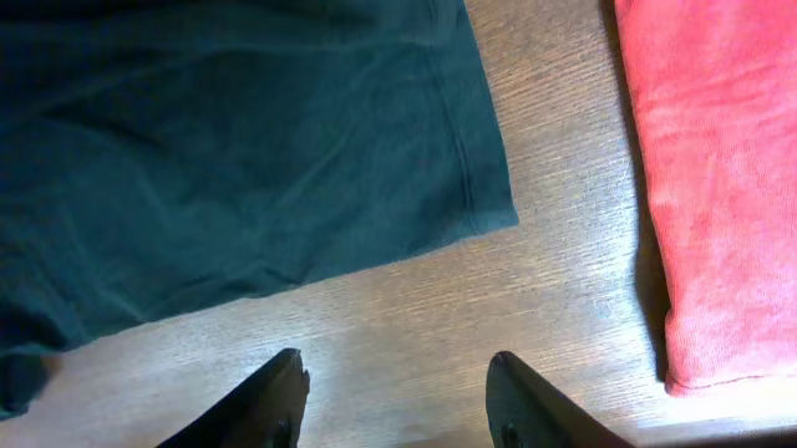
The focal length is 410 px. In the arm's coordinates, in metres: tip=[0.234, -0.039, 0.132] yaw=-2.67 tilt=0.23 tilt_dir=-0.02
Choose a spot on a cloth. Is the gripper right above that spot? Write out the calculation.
Cloth: pixel (253, 147)
Spot straight below the gripper: (446, 209)
Offset right in the picture: about -0.115 m
Offset up in the picture: about 0.030 m
Picture right, in the arm's axes = (cos(yaw), sin(yaw)) = (cos(-2.67), sin(-2.67)) = (-0.891, -0.454)
Picture up, in the arm's axes = (-sin(yaw), cos(yaw)) = (0.454, -0.891)
Move = offset right * picture right + offset up * picture up = -0.115 * (-0.891, -0.454) + 0.030 * (0.454, -0.891) = (0.116, 0.025) m
Goal = tip + move = (0.234, -0.039) + (0.116, 0.025) = (0.350, -0.014) m
Distance to move = sqrt(0.116^2 + 0.025^2) = 0.119 m
Lined up (within 0.02 m)? 0.119 >= 0.02, so no
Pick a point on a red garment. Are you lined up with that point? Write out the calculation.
Red garment: pixel (710, 50)
Spot straight below the gripper: (446, 209)
Offset right in the picture: about 0.107 m
Offset up in the picture: about 0.079 m
Picture right, in the arm's axes = (cos(yaw), sin(yaw)) = (cos(-2.67), sin(-2.67)) = (-0.891, -0.454)
Picture up, in the arm's axes = (-sin(yaw), cos(yaw)) = (0.454, -0.891)
Move = offset right * picture right + offset up * picture up = 0.107 * (-0.891, -0.454) + 0.079 * (0.454, -0.891) = (-0.059, -0.119) m
Goal = tip + move = (0.234, -0.039) + (-0.059, -0.119) = (0.175, -0.158) m
Distance to move = sqrt((-0.059)^2 + (-0.119)^2) = 0.133 m
Lined up (within 0.02 m)? 0.133 >= 0.02, so no
